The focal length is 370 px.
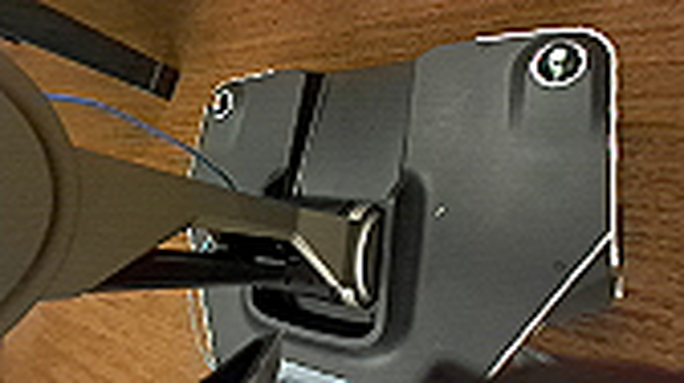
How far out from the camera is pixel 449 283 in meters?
0.426

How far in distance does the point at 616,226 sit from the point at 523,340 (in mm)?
151

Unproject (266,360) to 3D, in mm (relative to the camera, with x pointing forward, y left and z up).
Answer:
(111, 22, -51)

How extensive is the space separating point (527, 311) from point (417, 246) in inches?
5.28

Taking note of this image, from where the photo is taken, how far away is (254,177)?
1.990ft

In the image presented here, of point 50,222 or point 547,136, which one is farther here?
point 547,136

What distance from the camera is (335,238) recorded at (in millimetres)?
389

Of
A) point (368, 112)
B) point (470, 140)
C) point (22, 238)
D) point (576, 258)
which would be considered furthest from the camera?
point (368, 112)

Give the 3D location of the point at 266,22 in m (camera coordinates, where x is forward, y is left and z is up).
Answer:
(0.867, 0.175, 0.399)

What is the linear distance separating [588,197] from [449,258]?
15.8 cm

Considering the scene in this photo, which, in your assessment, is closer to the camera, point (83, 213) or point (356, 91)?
point (83, 213)

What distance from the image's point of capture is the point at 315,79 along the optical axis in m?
0.635

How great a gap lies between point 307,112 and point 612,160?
42.5cm

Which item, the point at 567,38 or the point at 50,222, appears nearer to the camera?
the point at 50,222

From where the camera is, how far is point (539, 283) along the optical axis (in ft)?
1.277

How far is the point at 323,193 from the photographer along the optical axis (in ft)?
1.871

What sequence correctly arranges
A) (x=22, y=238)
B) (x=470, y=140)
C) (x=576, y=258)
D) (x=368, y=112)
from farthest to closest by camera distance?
(x=368, y=112) → (x=470, y=140) → (x=576, y=258) → (x=22, y=238)

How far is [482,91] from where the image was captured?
46.4 cm

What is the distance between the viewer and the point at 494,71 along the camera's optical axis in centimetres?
46.2

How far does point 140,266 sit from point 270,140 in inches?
15.41

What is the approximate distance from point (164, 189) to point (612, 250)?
1.350 ft

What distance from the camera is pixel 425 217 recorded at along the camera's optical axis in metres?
0.454

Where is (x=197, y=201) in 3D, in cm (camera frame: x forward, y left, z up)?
(24.9, 9.7, -0.7)
